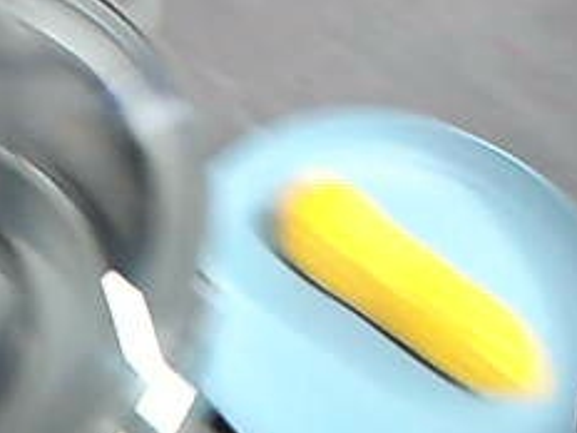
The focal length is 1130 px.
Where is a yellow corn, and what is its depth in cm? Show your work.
Pixel: (339, 237)
Endpoints: (284, 194), (542, 397)
Size in the image = √((542 - 284)² + (397 - 194)²) = 328 px
Real size ≈ 13.8 cm
Depth = focal length · real size / size in the image = 1130 · 13.8 / 328 = 47.5 cm
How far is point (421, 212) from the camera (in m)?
0.527
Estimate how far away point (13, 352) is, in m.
0.435
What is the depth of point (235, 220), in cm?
51.0
